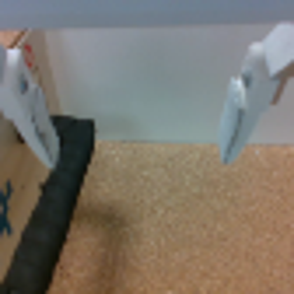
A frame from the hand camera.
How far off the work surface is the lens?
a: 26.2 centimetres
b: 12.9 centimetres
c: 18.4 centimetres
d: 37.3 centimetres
d
